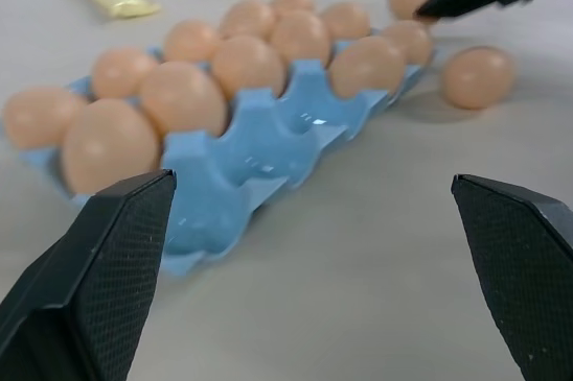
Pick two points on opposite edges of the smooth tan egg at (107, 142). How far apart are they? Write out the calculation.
Real span ~ 4.0 cm
Endpoints: (61, 161), (150, 125)
Apparent span = sqrt((150 - 61)**2 + (161 - 125)**2) = 96 px
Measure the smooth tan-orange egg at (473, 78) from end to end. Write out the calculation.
Real span ~ 4.3 cm
Endpoints: (440, 78), (514, 78)
Apparent span = 514 - 440 = 74 px
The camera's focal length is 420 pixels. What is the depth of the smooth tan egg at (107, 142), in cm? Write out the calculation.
Depth = focal length * real span / apparent span = 420 * 4.0 / 96 = 17.5 cm
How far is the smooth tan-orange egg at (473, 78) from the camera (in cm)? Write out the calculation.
Depth = focal length * real span / apparent span = 420 * 4.3 / 74 = 24.4 cm
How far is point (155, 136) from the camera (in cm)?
18.3
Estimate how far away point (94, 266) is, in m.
0.062
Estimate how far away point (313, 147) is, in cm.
19.4
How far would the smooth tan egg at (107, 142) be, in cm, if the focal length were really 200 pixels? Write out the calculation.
Depth = focal length * real span / apparent span = 200 * 4.0 / 96 = 8.3 cm
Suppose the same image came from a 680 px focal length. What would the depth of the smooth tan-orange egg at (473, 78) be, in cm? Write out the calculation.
Depth = focal length * real span / apparent span = 680 * 4.3 / 74 = 39.5 cm
